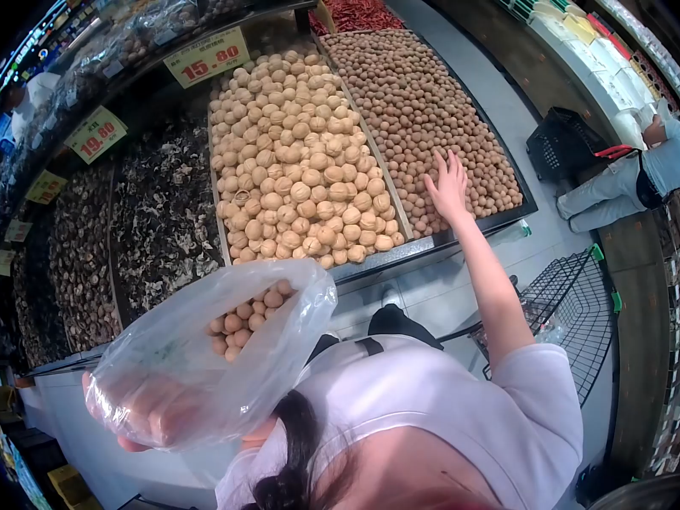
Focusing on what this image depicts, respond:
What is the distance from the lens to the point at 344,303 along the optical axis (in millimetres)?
1343

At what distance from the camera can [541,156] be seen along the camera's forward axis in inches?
50.28

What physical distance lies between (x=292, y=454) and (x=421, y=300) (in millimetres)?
1246

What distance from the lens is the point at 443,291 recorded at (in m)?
1.31

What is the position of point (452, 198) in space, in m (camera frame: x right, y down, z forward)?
(0.225, -0.116, 0.483)

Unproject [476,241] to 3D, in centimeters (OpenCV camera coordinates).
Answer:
(24.6, -2.7, 42.9)

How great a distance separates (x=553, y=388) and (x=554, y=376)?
23mm

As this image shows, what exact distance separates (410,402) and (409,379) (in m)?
0.03

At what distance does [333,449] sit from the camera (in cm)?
18.2

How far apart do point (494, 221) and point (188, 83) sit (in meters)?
0.89

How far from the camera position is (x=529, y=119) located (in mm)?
1356

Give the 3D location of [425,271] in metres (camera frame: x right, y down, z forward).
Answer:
(0.458, 0.086, 1.357)

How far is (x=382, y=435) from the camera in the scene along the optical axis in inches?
7.28

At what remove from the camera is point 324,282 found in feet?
0.88

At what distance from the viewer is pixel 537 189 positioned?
4.577 feet

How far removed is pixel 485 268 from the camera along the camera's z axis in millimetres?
393

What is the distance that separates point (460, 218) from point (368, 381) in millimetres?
353
